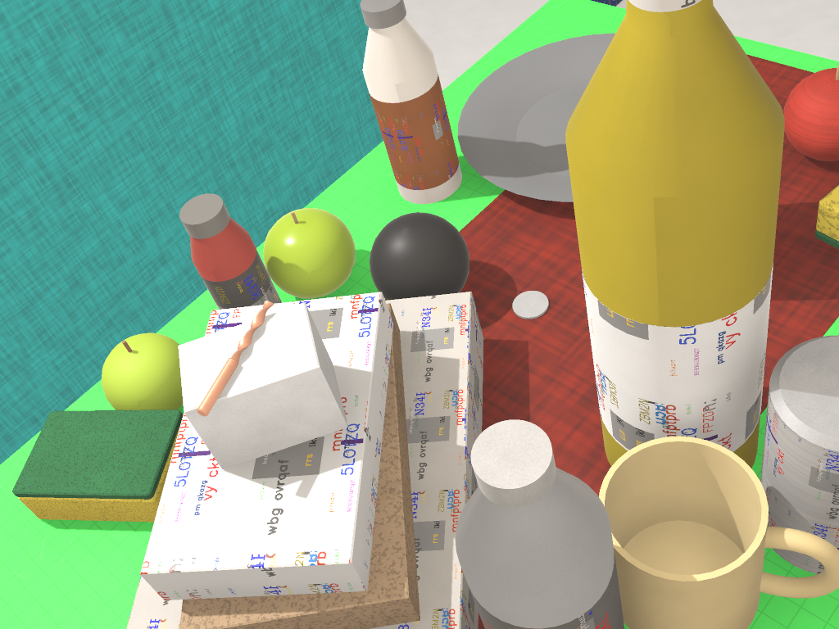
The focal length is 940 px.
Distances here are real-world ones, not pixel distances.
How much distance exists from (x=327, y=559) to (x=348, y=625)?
0.050 meters

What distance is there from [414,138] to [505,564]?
1.354 feet

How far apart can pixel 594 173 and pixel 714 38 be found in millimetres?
67

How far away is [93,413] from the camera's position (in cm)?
62.8

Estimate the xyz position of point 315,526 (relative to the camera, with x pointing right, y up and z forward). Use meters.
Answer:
(-0.049, -0.101, 0.448)

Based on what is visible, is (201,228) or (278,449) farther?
(201,228)

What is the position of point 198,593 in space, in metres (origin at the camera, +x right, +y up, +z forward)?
(-0.109, -0.138, 0.465)

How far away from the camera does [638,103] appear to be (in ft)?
1.169

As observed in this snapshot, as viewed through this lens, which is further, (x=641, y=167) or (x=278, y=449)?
(x=278, y=449)

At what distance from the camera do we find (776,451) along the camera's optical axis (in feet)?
1.444

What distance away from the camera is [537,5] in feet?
8.252

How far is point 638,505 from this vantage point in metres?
0.501

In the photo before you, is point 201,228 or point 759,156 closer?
point 759,156

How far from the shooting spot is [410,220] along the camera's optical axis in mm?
636

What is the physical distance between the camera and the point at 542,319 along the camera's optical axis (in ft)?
2.116

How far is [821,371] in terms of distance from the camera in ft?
1.401

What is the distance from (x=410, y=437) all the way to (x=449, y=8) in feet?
7.403
